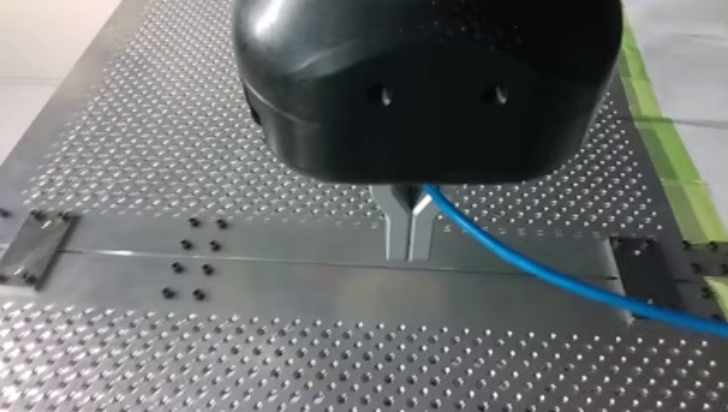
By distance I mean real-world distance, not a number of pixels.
I'm wondering how far the spot at <98, 160> is from the spot at <273, 194>. A rough figure will do.
=> 9 inches
How far does the spot at <361, 321> sit from the spot at <299, 282>? A rough figure will do.
=> 3 inches
Which is nearer to the camera, would you say: the spot at <273, 194> or the spot at <519, 327>?
=> the spot at <519, 327>
In three-dimensional space, how far apart are the spot at <519, 327> and the spot at <608, 91>? A rough figure will do.
=> 16 inches
Is it the case that the spot at <459, 318> is closer to the camera than the spot at <98, 160>?
=> yes
